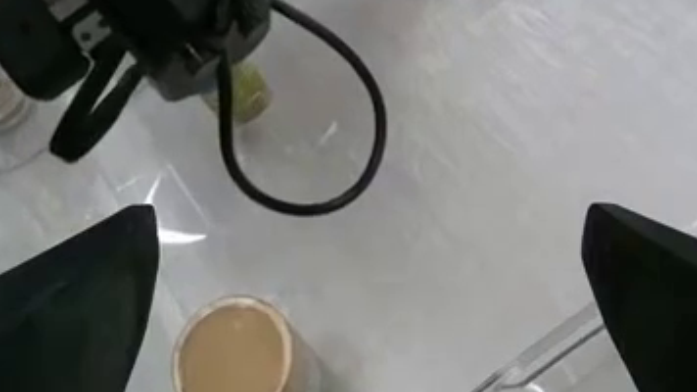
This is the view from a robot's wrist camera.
Q1. So, is the tan-lidded spice jar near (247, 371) currently left of my fingers? (yes/no)
A1. Yes.

Q2. Does pushing the gripper 7 centimeters ahead make its fingertips overshoot the tan-lidded spice jar? (yes/no)
A2. No.

